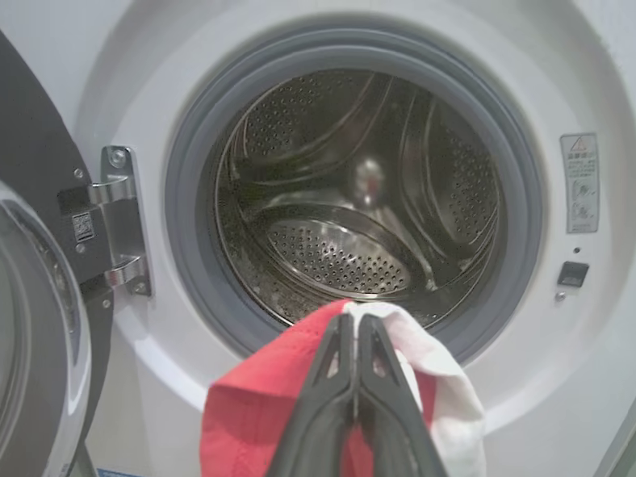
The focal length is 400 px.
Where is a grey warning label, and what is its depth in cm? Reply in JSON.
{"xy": [579, 146], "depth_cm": 30.8}
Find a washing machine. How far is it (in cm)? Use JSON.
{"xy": [188, 102], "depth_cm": 31.7}
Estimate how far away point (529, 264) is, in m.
0.353
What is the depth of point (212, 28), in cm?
29.2
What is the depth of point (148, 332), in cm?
41.4
